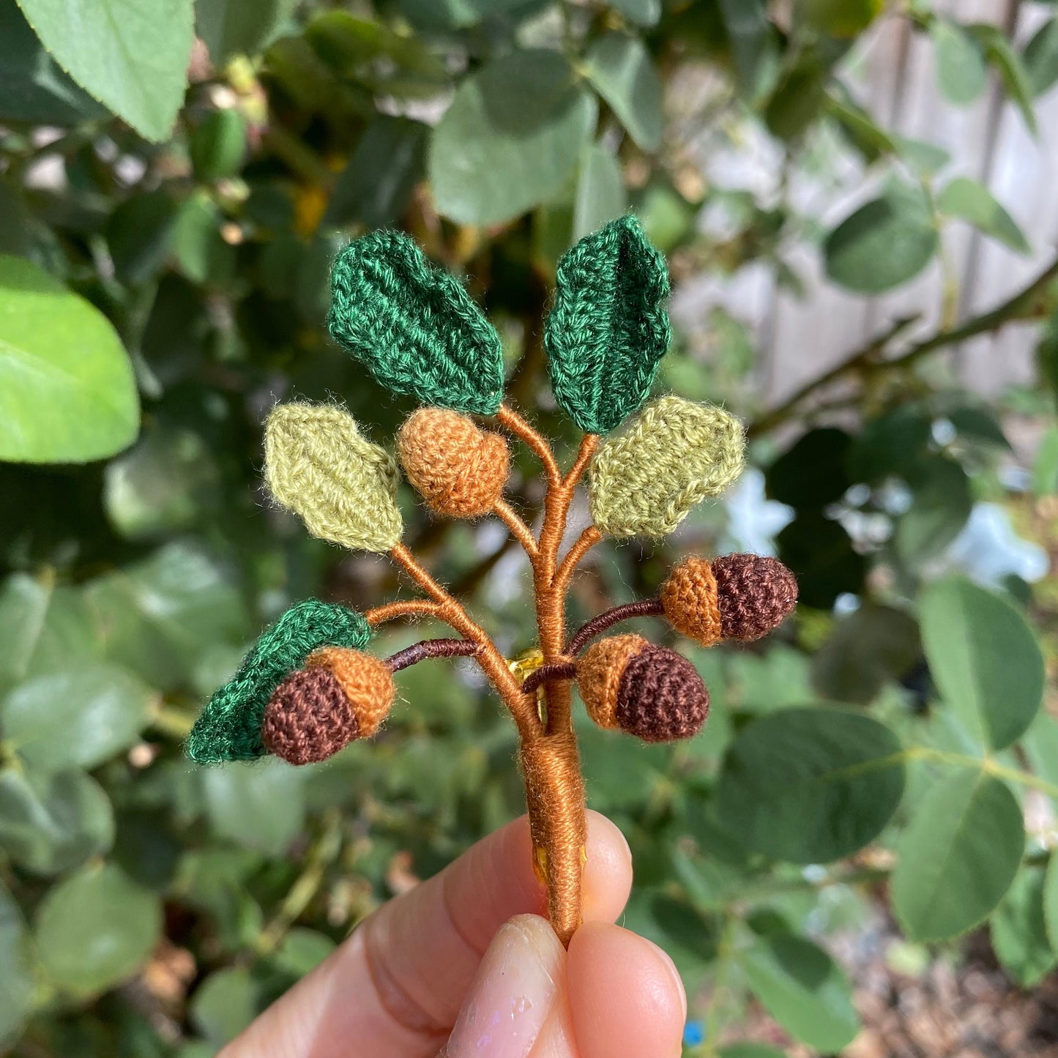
farther item, the brown acorn cap @ (453,461) vs pixel (480,97): Pixel (480,97)
the dark green crochet leaf @ (608,325) camera distance: 14.7 cm
depth reading for the brown wire branch @ (476,637): 14.8 cm
measured depth of pixel (261,20): 15.2 cm
depth to pixel (654,282): 14.1 cm
pixel (960,868) distance from lens: 18.5 cm
range the brown acorn cap @ (453,461) to pixel (654,282): 3.3 cm
